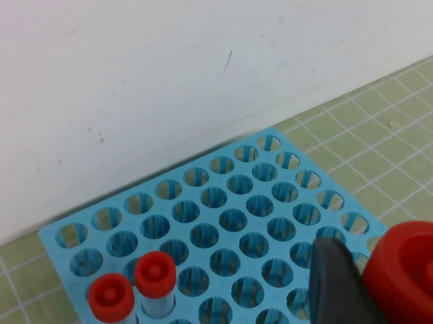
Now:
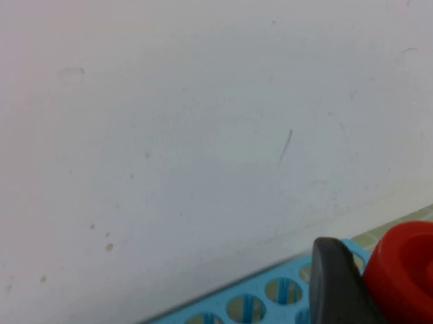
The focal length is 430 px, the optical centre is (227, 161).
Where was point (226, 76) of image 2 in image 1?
[177, 19]
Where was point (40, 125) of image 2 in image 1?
[48, 67]
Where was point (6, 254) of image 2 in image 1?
[34, 149]
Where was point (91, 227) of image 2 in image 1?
[88, 128]
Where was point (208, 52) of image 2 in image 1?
[162, 4]
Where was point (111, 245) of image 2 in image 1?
[103, 139]
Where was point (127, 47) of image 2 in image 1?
[103, 9]
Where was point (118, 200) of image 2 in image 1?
[105, 110]
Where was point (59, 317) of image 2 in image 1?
[72, 184]
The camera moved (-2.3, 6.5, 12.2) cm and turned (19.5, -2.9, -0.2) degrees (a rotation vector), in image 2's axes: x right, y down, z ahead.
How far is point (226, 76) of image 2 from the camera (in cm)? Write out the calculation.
Match in image 1: (177, 19)
Lens distortion: small
Without the rotation = (177, 19) rotated by (-19.5, 2.9, 0.2) degrees = (201, 170)
Shift in y = 170 - 76 = 94 px
Pixels from centre = 170 - 161 = 9 px
Depth = (focal length * move down - pixels from centre * move ahead) / shift = (430 * 6.5 - 9 * 12.2) / 94 = (2795 - 109.8) / 94 = 2685.2 / 94 = 28.6 cm
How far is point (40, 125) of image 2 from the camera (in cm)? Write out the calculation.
Match in image 1: (48, 67)
Lens distortion: small
Without the rotation = (48, 67) rotated by (-19.5, 2.9, 0.2) degrees = (76, 215)
Shift in y = 215 - 125 = 90 px
Pixels from centre = 215 - 161 = 54 px
Depth = (focal length * move down - pixels from centre * move ahead) / shift = (430 * 6.5 - 54 * 12.2) / 90 = (2795 - 658.8) / 90 = 2136.2 / 90 = 23.7 cm
